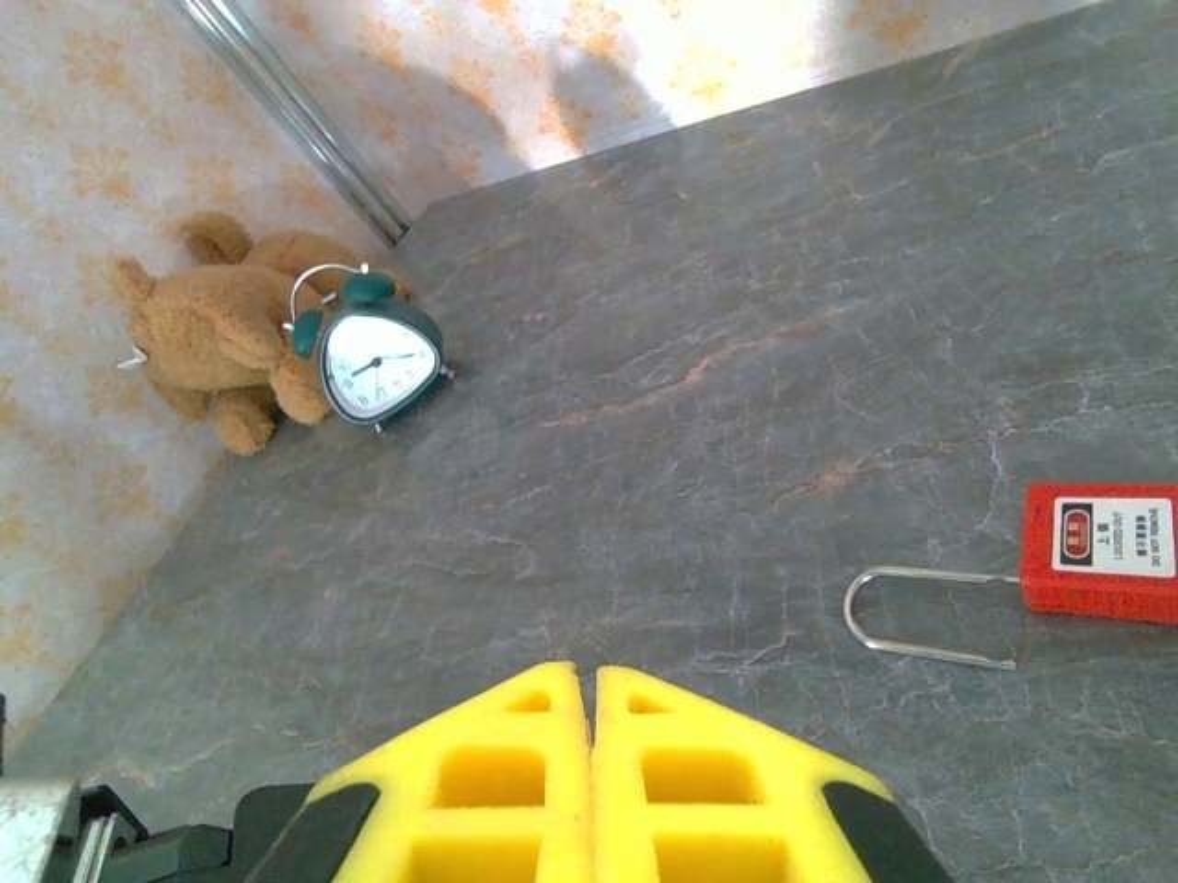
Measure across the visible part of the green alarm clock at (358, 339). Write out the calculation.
True size ≈ 7.4 cm
Opposite edges: (321, 368), (407, 302)
Apparent size = sqrt((407 - 321)^2 + (368 - 302)^2) = 108 px
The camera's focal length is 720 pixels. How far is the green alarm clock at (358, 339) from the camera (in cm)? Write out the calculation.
Depth = focal length * true size / apparent size = 720 * 7.4 / 108 = 49.3 cm
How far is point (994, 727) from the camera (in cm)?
21.9
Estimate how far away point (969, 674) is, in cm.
23.2
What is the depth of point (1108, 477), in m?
0.248
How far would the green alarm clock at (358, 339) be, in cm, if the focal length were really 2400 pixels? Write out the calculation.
Depth = focal length * true size / apparent size = 2400 * 7.4 / 108 = 164.4 cm
